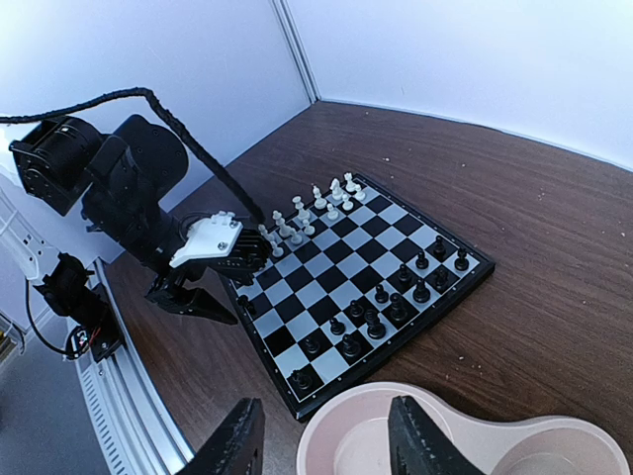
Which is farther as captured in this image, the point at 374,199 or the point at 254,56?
the point at 254,56

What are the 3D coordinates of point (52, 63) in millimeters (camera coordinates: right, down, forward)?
(-535, -341, 457)

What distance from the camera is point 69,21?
442mm

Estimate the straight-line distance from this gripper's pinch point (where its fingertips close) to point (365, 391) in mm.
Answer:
198

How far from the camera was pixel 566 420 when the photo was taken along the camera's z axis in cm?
19.0

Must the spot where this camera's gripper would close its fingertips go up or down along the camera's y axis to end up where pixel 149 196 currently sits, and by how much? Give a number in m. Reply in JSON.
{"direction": "up", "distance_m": 0.086}

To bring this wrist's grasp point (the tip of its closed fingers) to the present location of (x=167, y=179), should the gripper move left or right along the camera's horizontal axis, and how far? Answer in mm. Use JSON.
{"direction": "left", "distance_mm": 122}

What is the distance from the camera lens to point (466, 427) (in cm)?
21.9

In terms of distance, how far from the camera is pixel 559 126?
0.474m

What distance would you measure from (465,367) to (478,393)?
0.031 metres

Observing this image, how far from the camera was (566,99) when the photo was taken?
1.421 ft

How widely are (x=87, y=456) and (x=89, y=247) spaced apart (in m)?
0.484

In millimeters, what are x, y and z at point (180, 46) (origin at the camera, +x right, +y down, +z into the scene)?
(-321, -430, 634)

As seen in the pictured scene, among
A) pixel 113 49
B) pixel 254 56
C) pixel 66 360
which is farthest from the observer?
pixel 254 56

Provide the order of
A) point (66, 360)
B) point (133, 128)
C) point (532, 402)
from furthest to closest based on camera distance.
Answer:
point (66, 360)
point (532, 402)
point (133, 128)

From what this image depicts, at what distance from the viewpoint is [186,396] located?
367 mm

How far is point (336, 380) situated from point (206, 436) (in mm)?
170

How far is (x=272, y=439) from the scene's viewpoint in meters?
0.304

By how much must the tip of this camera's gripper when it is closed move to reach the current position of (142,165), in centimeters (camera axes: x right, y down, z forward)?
(-13.7, -10.7, 13.4)

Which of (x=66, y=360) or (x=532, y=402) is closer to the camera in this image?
(x=532, y=402)

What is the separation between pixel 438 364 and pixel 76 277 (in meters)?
0.539

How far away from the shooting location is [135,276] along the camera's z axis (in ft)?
1.879

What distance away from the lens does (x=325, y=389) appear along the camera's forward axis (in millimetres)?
315

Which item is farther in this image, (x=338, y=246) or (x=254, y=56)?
(x=254, y=56)

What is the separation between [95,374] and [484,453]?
54.1 cm

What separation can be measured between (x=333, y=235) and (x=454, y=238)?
6.48 inches

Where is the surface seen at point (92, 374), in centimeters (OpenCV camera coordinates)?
(-37.4, 22.7, 42.6)
